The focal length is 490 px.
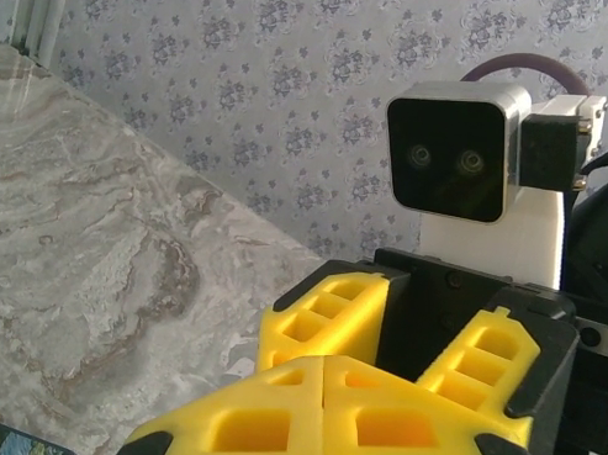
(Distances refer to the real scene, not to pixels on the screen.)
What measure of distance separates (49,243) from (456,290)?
44.1cm

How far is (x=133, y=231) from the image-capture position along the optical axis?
0.551m

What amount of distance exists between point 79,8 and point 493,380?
2.517ft

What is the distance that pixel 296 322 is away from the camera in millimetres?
146

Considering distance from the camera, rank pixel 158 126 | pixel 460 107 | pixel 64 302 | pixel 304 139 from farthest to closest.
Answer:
pixel 158 126 → pixel 304 139 → pixel 64 302 → pixel 460 107

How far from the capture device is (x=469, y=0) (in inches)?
21.17

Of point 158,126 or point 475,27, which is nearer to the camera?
point 475,27

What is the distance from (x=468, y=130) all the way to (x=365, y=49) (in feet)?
1.613

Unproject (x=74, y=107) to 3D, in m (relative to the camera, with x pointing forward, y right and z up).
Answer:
(0.646, -0.308, 0.161)

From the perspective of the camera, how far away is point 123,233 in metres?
0.541

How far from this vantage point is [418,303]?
0.174 m

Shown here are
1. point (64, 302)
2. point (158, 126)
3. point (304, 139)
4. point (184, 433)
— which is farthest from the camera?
point (158, 126)

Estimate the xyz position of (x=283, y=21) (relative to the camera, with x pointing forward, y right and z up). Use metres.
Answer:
(0.613, -0.027, 0.267)

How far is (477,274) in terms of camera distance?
0.160 m

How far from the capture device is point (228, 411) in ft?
0.236

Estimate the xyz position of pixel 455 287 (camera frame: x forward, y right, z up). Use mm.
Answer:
(166, 52, -21)

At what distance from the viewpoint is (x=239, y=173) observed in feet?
2.442

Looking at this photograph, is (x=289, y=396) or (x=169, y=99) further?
(x=169, y=99)

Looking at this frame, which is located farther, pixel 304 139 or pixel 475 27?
pixel 304 139

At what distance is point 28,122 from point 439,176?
0.579 m

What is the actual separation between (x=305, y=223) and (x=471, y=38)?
0.354 m

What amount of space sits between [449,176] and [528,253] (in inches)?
1.44

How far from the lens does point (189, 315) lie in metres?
0.510
